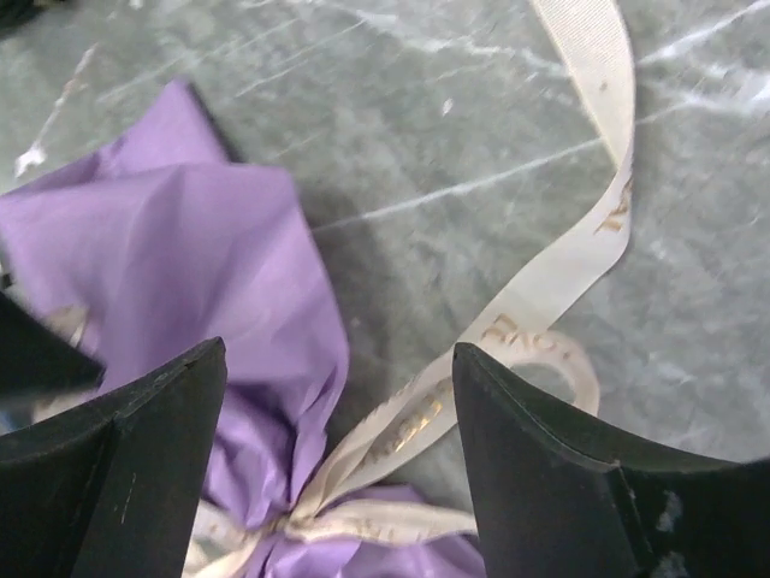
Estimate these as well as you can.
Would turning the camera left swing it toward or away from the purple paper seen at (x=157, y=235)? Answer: Toward.
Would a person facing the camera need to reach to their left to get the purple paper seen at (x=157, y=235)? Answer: No.
